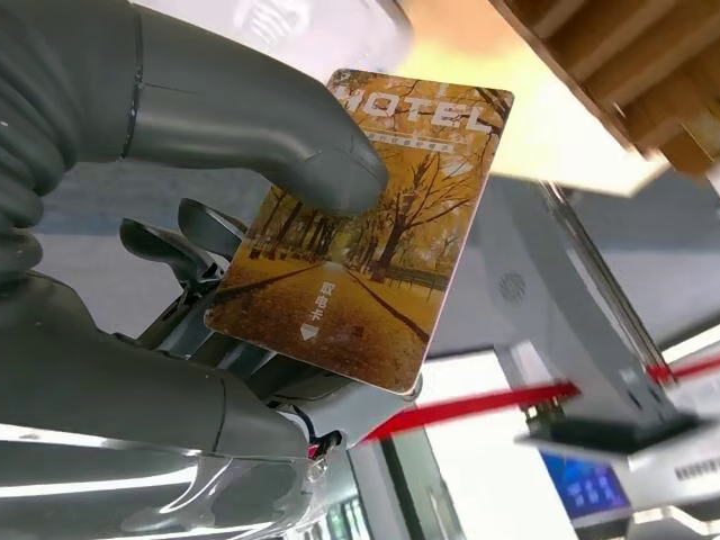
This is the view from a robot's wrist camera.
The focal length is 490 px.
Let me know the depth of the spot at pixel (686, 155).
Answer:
About 8.8 in.
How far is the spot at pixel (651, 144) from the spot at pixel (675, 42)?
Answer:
They're about 2.0 in apart.
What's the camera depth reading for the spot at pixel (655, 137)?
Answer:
It's about 8.6 in away.
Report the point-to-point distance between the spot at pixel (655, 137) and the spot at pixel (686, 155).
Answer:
Just about 0.8 in.
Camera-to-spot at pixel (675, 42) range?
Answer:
About 7.3 in.
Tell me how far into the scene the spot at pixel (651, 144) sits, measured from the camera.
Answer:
The spot at pixel (651, 144) sits about 8.8 in away.
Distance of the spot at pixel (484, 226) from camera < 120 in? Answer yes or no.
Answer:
yes
